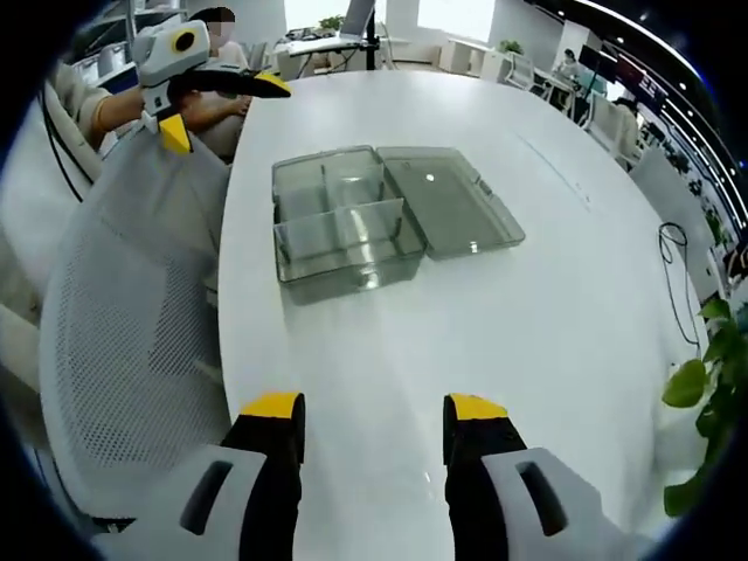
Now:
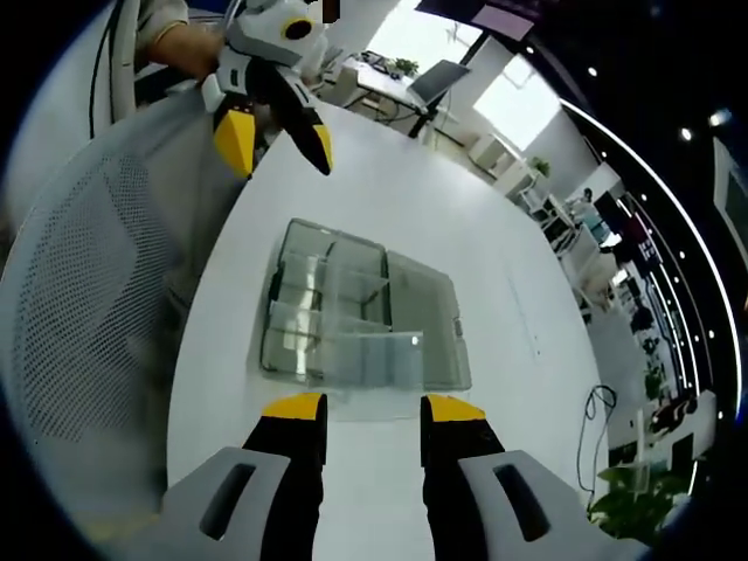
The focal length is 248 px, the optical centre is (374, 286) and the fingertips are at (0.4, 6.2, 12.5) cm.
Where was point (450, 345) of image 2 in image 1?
[483, 204]
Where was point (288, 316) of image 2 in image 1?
[295, 229]
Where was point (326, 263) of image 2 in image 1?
[324, 183]
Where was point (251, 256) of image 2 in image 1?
[257, 213]
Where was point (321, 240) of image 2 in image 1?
[310, 168]
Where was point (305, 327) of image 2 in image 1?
[316, 233]
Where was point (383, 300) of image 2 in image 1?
[391, 187]
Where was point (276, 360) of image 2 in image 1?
[295, 270]
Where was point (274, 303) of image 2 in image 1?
[277, 226]
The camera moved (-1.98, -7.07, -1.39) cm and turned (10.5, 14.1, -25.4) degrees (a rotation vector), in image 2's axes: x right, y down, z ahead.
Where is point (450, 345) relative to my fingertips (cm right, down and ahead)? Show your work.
In image 1: (483, 204)
Lens distortion: too large to triangulate
Depth ≈ 28.9 cm
Right of the camera ≈ 9.3 cm
Down from the camera ≈ 7.3 cm
Offset = (right, down, depth) − fingertips = (9.3, 7.3, 28.9) − (0.4, 6.2, 12.5) = (8.9, 1.1, 16.4) cm
Would closing now pinch that exact spot? no
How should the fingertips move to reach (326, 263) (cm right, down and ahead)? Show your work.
In image 1: (324, 183)
Lens distortion: too large to triangulate
Depth ≈ 23.3 cm
Right of the camera = (x − centre x) × depth / focal length = (326 − 374) × 23.3 / 248 = -4.5 cm
Down from the camera = (y − centre y) × depth / focal length = (263 − 286) × 23.3 / 248 = -2.2 cm
Offset = (right, down, depth) − fingertips = (-4.5, -2.2, 23.3) − (0.4, 6.2, 12.5) = (-4.9, -8.4, 10.8) cm
Would closing now pinch that exact spot? no
